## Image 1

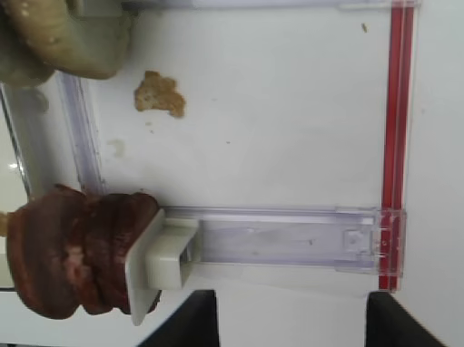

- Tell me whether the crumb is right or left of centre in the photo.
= left
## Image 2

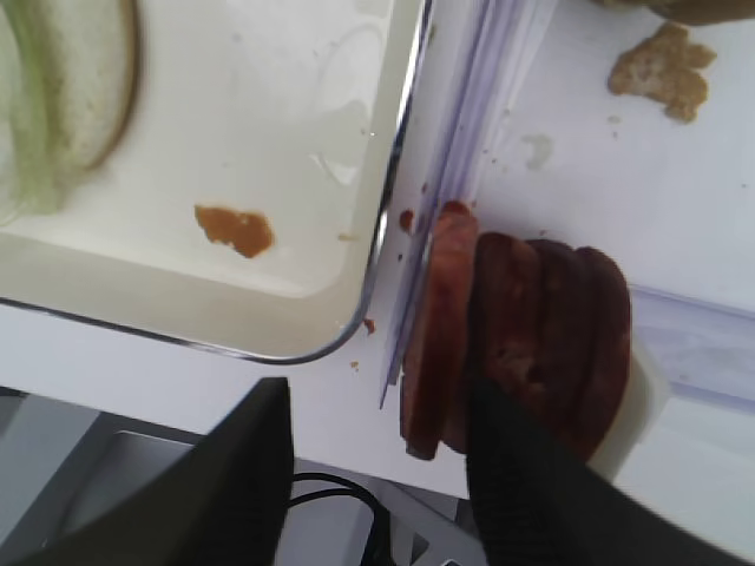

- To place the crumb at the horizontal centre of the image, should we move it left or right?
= left
